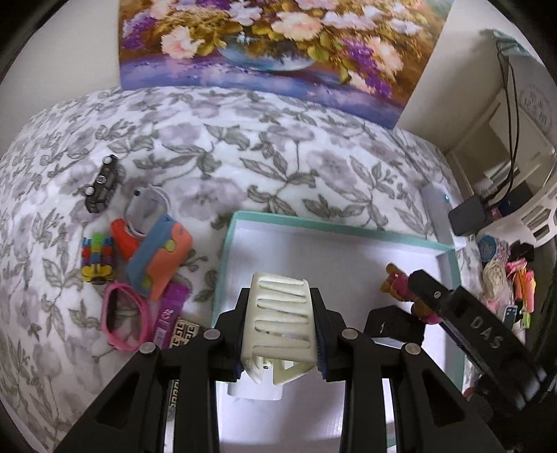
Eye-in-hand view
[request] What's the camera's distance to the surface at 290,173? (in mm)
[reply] The depth is 250 millimeters.
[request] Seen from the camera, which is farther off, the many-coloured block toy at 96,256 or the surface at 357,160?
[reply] The surface at 357,160 is further away.
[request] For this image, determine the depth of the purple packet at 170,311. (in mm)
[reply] Close to 155 millimeters.
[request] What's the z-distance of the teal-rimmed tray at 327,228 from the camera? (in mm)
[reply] Looks like 202 millimeters.
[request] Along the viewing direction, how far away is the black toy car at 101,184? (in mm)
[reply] The depth is 170 millimeters.
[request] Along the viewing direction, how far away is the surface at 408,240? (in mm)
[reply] Roughly 214 millimeters from the viewpoint.
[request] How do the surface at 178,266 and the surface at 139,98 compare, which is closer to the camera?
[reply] I'd say the surface at 178,266.
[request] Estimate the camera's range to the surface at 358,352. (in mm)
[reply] 65 millimeters.
